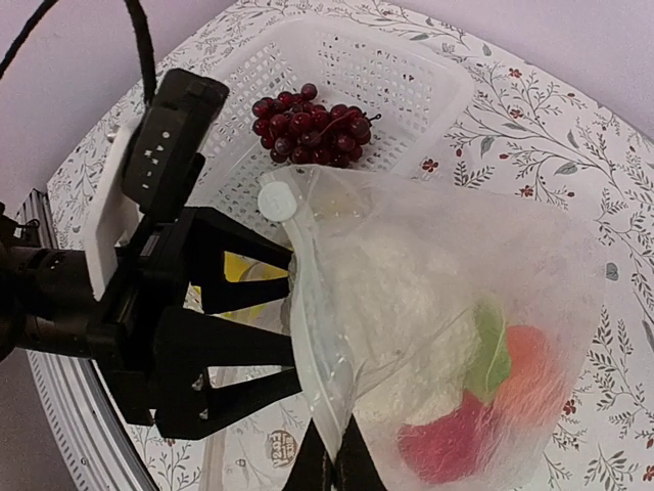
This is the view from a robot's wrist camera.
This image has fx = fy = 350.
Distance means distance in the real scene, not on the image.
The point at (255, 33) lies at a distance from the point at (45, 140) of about 51.6 cm.
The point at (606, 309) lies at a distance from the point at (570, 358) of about 6.0 cm.
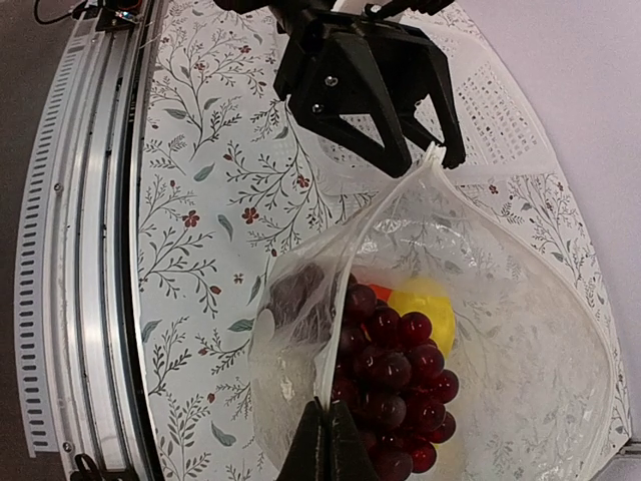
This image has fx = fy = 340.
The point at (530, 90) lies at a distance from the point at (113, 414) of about 86.8 cm.
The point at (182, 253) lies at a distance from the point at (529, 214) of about 48.7 cm.
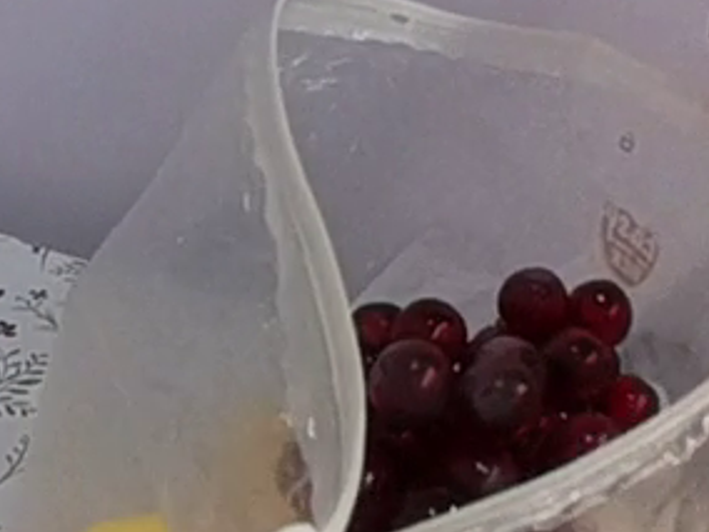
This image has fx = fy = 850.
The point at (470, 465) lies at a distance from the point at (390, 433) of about 2.0 cm.
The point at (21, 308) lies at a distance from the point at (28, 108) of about 16.9 cm.
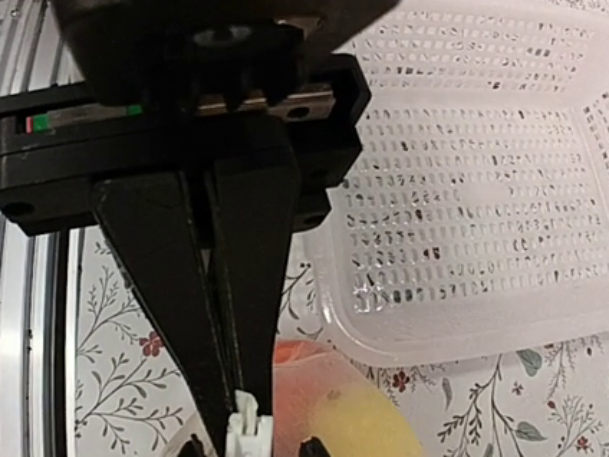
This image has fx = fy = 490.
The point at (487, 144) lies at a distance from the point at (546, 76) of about 9.5 cm.
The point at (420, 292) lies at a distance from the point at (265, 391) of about 28.7 cm.
